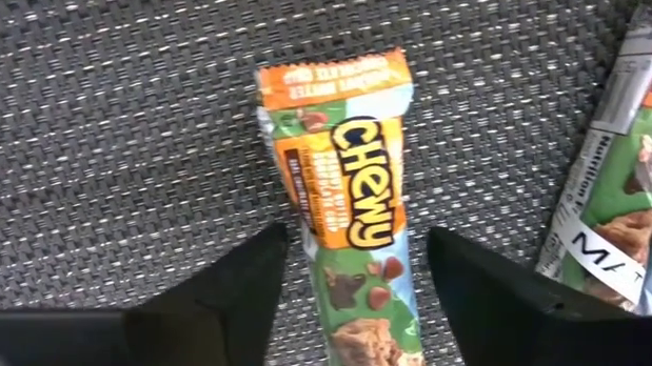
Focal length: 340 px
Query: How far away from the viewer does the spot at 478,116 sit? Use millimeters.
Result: 115 millimeters
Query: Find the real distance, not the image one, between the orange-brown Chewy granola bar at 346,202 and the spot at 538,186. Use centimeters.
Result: 8.5 centimeters
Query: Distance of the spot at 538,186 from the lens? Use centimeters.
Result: 12.6 centimeters
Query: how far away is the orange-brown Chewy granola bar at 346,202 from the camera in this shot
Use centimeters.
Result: 8.6 centimeters
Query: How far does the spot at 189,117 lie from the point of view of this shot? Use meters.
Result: 0.110 meters
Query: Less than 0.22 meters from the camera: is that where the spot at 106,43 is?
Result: yes
